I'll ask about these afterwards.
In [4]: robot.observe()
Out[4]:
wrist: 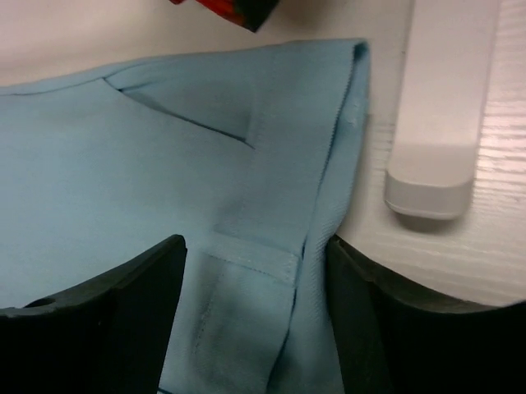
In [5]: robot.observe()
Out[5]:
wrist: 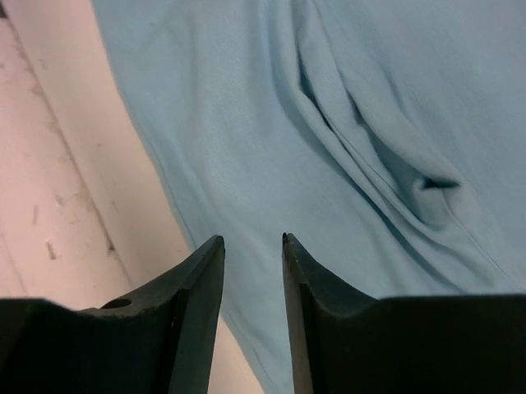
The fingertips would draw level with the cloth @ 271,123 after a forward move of 133 millimeters.
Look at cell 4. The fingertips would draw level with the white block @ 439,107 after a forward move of 24 millimeters.
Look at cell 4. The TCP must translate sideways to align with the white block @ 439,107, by 72 millimeters right.
